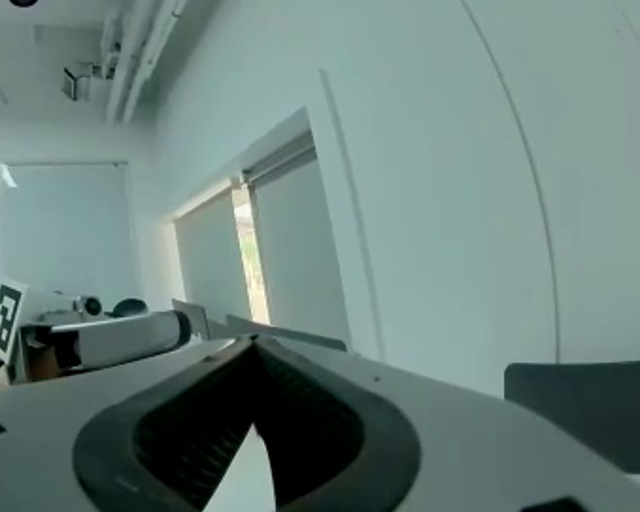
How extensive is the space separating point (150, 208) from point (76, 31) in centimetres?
204.5

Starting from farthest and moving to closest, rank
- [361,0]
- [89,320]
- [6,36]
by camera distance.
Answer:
1. [6,36]
2. [361,0]
3. [89,320]

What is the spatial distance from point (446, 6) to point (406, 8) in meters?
0.119

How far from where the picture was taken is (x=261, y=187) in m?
1.471

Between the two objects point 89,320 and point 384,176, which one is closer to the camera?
point 89,320

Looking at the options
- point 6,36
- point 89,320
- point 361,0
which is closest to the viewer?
point 89,320

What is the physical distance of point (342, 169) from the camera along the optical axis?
850 mm

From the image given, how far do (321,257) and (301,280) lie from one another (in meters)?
0.182

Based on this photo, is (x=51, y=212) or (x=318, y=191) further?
(x=51, y=212)

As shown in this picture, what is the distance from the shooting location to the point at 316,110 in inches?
34.39

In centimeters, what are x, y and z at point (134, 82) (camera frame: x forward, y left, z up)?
(164.4, 143.4, 135.5)

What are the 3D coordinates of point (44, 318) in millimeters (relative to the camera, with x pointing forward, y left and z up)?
(165, 216, -64)

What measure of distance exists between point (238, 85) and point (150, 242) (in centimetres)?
174.4

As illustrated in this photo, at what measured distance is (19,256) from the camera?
1.507m

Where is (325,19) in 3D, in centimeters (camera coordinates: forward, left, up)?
(78.8, -6.0, 80.9)

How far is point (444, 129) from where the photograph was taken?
647 mm

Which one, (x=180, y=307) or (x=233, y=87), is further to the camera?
(x=180, y=307)

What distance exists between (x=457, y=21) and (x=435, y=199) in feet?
1.473

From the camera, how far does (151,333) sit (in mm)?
167

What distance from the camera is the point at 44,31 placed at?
132.8 centimetres

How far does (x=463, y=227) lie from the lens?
668 millimetres

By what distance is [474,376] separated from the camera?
69.5cm

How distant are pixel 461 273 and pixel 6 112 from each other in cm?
328.2
